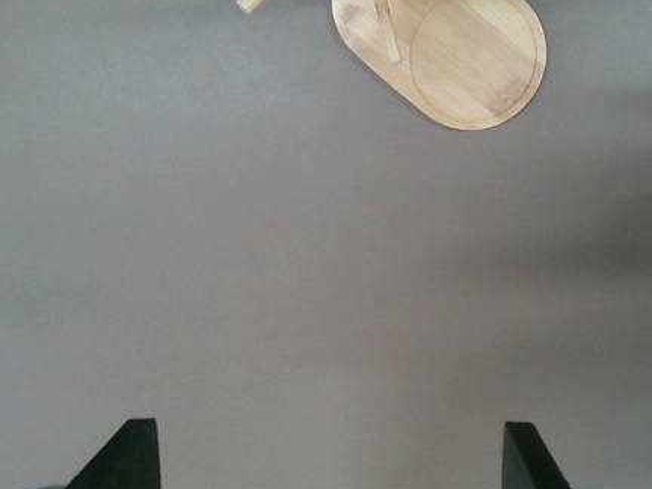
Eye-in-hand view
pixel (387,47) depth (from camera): 54.7 cm
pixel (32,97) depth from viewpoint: 61.0 cm
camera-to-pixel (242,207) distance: 61.2 cm
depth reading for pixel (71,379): 68.2 cm
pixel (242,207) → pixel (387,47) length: 21.6 cm
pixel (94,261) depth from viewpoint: 64.5 cm
